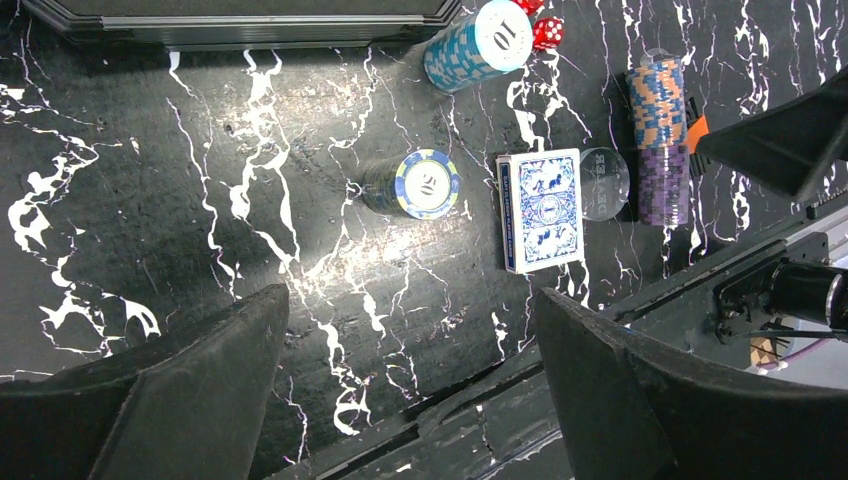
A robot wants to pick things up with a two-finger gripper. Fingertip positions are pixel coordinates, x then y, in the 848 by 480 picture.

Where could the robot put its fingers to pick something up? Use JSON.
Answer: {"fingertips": [[406, 232], [407, 136]]}

